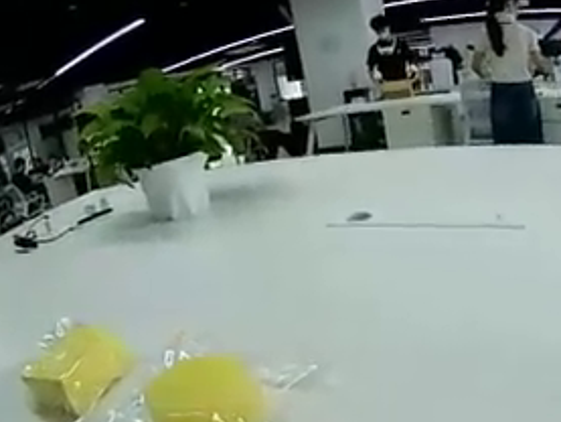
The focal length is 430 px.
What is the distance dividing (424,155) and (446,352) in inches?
31.25

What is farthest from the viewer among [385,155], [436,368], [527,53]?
[527,53]

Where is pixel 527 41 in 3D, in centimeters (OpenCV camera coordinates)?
(152.6, -115.4, 225.6)

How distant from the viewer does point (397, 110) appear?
3177mm

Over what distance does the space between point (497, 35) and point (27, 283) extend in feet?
9.078

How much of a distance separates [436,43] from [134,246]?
20.675 ft

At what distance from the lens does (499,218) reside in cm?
52.9

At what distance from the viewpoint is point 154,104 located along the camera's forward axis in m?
0.830

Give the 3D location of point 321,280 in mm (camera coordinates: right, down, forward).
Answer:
(45, 78, 469)

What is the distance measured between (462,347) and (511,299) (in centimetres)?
8.8

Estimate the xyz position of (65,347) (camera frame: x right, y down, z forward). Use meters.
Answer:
(-0.207, 0.121, 0.354)

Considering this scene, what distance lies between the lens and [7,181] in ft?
17.491

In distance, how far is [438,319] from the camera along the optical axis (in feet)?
1.122

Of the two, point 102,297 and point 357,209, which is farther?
point 357,209

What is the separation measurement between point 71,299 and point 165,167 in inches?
13.83

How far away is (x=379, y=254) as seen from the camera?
0.500m

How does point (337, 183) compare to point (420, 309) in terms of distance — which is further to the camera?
point (337, 183)

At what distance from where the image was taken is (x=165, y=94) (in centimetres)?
83.2

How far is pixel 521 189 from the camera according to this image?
632 mm

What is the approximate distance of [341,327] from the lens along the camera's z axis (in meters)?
0.367

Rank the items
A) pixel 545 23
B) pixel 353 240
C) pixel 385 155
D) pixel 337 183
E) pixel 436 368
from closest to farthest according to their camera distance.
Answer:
pixel 436 368
pixel 353 240
pixel 337 183
pixel 385 155
pixel 545 23

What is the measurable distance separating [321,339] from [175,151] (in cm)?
62.1

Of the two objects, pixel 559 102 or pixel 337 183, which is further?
pixel 559 102
